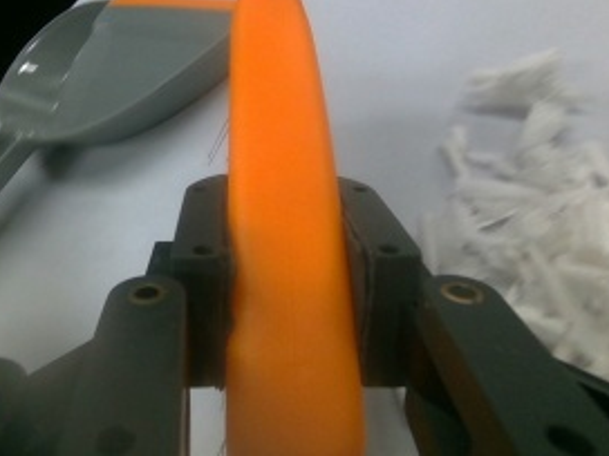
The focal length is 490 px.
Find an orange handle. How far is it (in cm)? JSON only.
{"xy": [292, 376], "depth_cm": 7.3}
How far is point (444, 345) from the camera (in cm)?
6.1
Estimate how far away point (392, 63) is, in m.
0.221
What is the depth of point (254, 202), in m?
0.088
